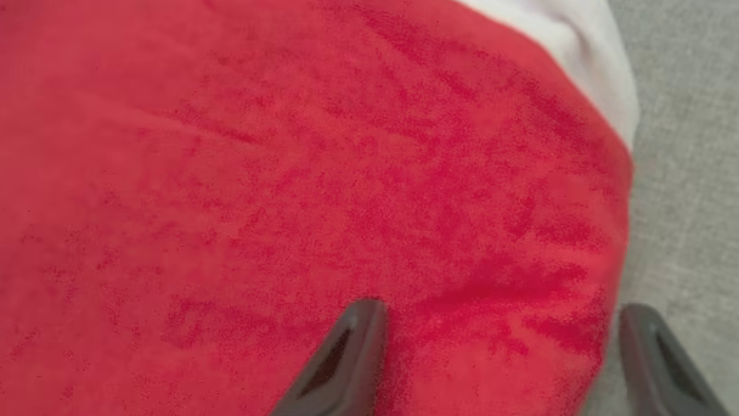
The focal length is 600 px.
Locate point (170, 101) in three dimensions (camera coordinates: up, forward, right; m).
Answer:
(0.024, 0.153, -0.044)

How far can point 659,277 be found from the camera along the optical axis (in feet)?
0.353

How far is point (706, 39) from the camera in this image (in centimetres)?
15.5

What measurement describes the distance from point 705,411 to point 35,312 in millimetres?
123

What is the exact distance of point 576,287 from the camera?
100 mm

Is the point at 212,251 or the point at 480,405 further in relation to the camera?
the point at 212,251

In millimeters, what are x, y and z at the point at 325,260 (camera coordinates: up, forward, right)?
(-11, 124, -9)

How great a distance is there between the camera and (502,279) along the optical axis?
10.9cm

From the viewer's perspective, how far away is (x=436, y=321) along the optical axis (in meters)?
0.109

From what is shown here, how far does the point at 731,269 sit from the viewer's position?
0.344ft

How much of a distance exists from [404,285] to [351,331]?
2.1cm

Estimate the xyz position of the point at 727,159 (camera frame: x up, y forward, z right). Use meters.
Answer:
(0.012, 0.123, 0.080)

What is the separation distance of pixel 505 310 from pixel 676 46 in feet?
0.327

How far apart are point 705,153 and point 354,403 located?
9.7 cm

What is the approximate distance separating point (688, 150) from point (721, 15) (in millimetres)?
60

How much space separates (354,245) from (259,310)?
0.022 meters

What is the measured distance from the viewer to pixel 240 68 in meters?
0.150

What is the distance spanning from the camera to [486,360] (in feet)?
0.327

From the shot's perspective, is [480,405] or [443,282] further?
[443,282]

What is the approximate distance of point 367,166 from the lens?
12.8 cm

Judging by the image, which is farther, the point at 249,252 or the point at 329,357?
the point at 249,252
